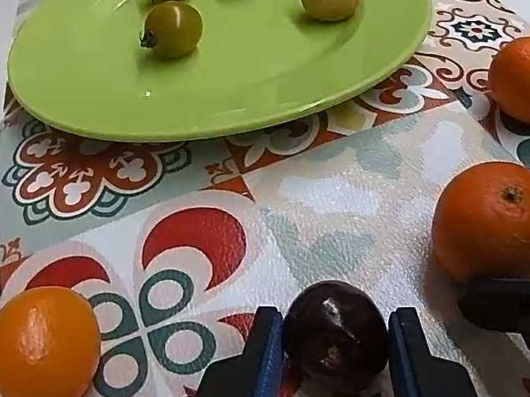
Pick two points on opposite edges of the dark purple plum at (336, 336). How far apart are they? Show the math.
True size: about 2.6 cm
Edges: (308, 378), (367, 294)
Size in the image = sqrt((367 - 308)^2 + (378 - 294)^2) = 103 px
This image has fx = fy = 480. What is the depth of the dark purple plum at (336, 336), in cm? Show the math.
Distance from the camera = focal length * true size / size in the image = 480 * 2.6 / 103 = 12.1 cm
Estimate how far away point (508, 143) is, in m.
0.19
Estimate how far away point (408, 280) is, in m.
0.15
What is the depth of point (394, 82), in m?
0.21
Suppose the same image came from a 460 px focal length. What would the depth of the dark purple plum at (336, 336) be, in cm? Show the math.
Distance from the camera = focal length * true size / size in the image = 460 * 2.6 / 103 = 11.6 cm
